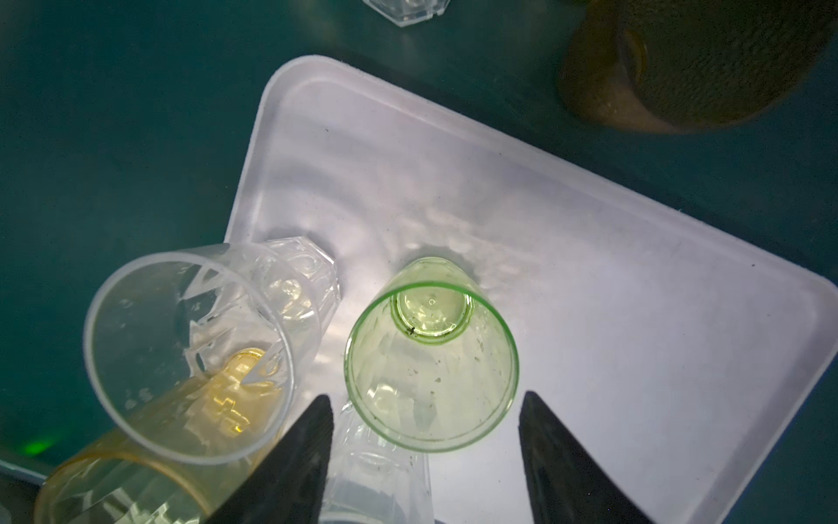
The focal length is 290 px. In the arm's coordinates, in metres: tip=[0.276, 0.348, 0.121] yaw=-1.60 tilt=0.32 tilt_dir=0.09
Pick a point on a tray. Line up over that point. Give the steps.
Tray: pixel (635, 318)
Spot straight below the gripper: (426, 306)
Gap right in the image: about 0.140 m
Gap up in the image: about -0.008 m
Image right, in the arm's axes = (cos(yaw), sin(yaw)) = (cos(-1.60), sin(-1.60)) = (-0.029, -1.000)
Image up, in the arm's axes = (-sin(yaw), cos(yaw)) = (1.000, -0.029)
Move = gap right * image right + gap up * image up = 0.140 * (-0.029, -1.000) + (-0.008) * (1.000, -0.029) = (-0.012, -0.140) m
Target = tip + move = (0.276, 0.348) + (-0.012, -0.140) = (0.264, 0.208) m
Distance to move = sqrt((-0.012)^2 + (-0.140)^2) = 0.141 m
Lined up to begin with (within 0.02 m)? 0.141 >= 0.02, so no
